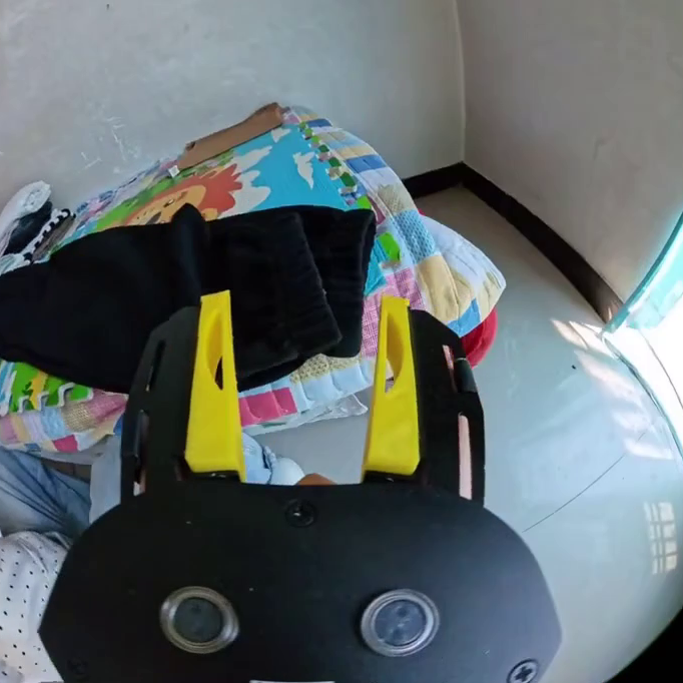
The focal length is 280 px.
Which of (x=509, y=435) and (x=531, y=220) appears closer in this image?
(x=509, y=435)

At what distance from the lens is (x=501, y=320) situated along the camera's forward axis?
1.05 meters

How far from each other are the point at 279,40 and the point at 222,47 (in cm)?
23.7

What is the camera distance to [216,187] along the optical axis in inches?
21.55

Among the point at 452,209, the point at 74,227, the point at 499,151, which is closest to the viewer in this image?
the point at 74,227

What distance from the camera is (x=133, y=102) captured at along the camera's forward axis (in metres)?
0.67

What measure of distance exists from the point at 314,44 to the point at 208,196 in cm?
93.0

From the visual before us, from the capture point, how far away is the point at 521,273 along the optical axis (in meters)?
1.14

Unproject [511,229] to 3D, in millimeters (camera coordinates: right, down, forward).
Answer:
(923, -547, 1289)

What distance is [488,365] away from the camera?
0.97m

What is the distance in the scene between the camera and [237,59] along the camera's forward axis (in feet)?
2.29

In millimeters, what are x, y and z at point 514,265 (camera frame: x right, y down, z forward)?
(821, -319, 1171)

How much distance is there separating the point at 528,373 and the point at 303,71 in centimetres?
148.9

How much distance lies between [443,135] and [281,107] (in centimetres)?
92.0

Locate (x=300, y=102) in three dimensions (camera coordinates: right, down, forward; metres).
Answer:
(-0.147, -1.033, 0.937)

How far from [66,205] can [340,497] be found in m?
1.76

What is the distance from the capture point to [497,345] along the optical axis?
1.00 m

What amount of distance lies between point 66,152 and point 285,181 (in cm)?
127.0

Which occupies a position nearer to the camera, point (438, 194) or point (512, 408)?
point (512, 408)

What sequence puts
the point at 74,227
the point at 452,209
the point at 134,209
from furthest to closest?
the point at 452,209 → the point at 74,227 → the point at 134,209

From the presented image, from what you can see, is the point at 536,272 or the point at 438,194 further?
the point at 438,194

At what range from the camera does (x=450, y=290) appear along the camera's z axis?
1.039ft

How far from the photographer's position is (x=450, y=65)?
0.91m
